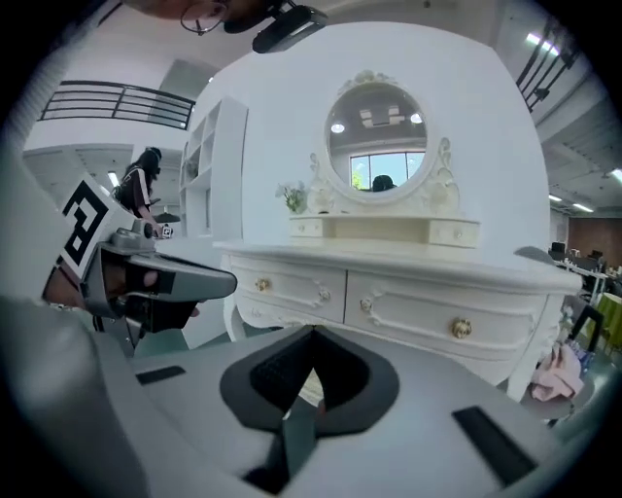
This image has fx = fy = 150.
**Question:** what is distance of point [230, 223] to the camera
Measure in mm.
**Answer:** Approx. 1056 mm.

**Question:** What's the depth of point [407, 243] in this frame, in mm?
**Answer:** Approx. 419 mm.

**Question:** depth check: point [217, 135] vs point [412, 234], which is farther
**Answer:** Point [217, 135].

**Question:** the depth at point [418, 220], in mm?
**Answer:** Approx. 423 mm.

**Question:** Measure how much further back point [193, 244] is relative to point [436, 221]. Measure in mm.
**Answer:** Approx. 465 mm.

